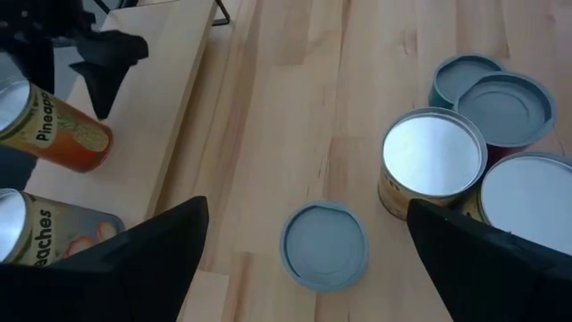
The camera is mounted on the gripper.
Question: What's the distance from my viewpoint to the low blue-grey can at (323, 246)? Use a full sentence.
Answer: In camera coordinates, the low blue-grey can at (323, 246) has a depth of 21.6 cm.

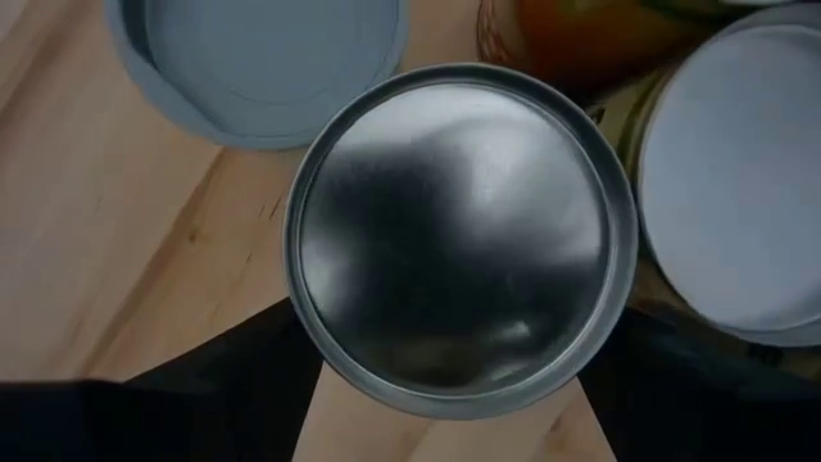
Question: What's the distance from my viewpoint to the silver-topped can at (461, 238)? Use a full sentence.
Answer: In camera coordinates, the silver-topped can at (461, 238) has a depth of 8.3 cm.

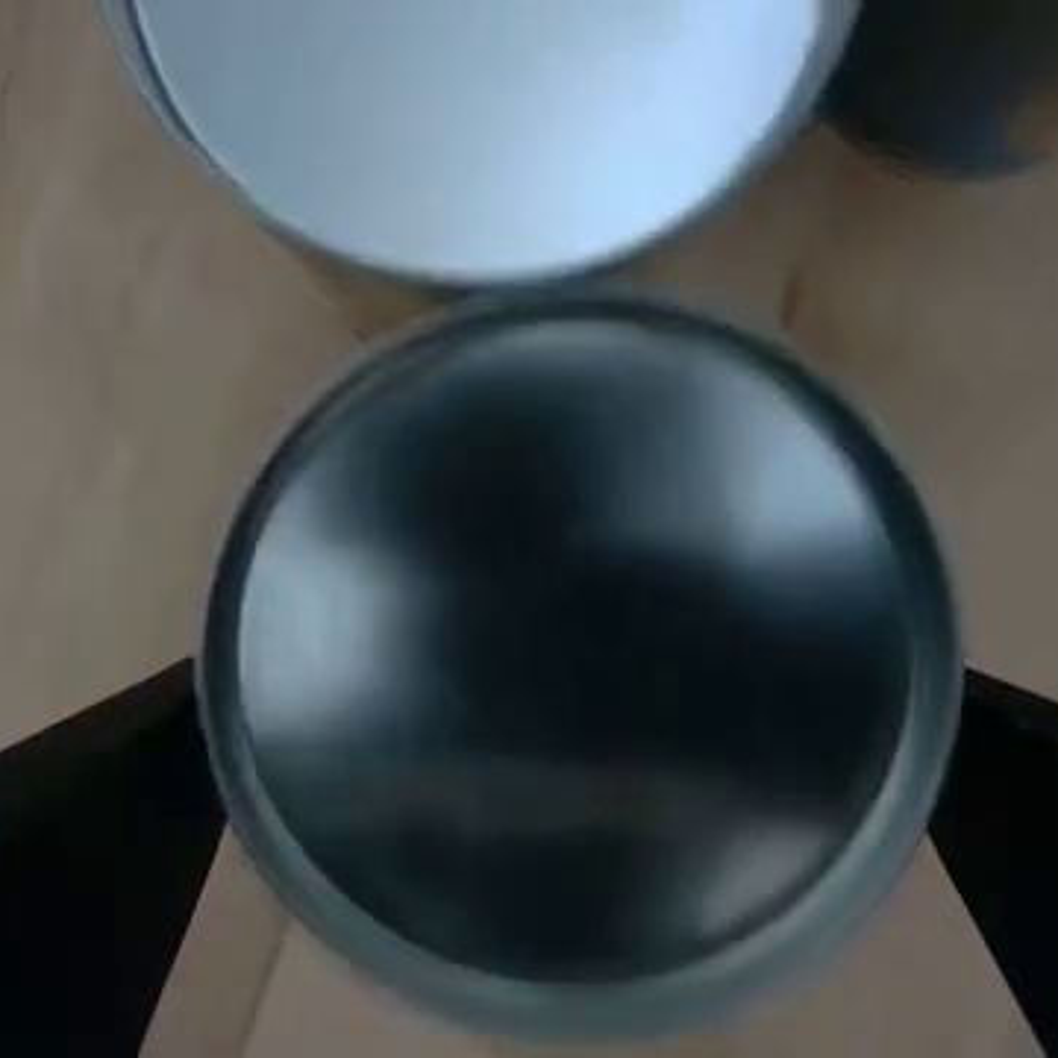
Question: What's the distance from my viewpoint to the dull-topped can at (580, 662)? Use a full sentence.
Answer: In camera coordinates, the dull-topped can at (580, 662) has a depth of 7.6 cm.

